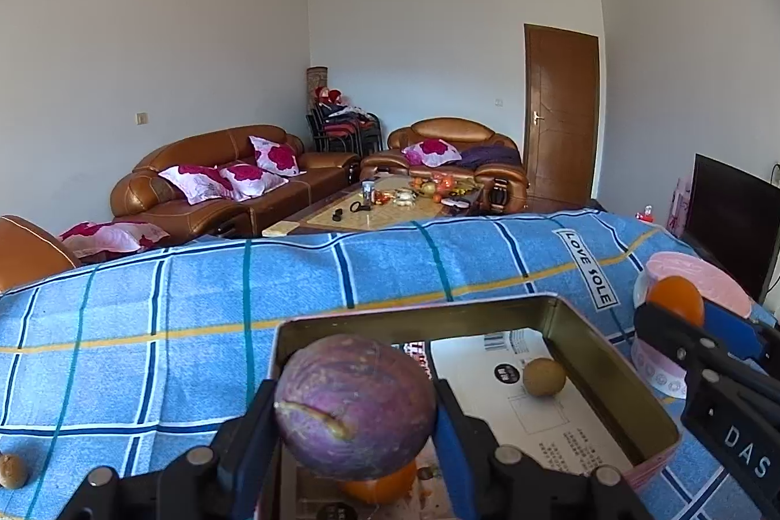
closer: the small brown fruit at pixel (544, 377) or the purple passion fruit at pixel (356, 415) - The purple passion fruit.
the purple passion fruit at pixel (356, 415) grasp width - 4.6 cm.
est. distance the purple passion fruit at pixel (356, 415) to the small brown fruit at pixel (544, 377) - 16.5 cm.
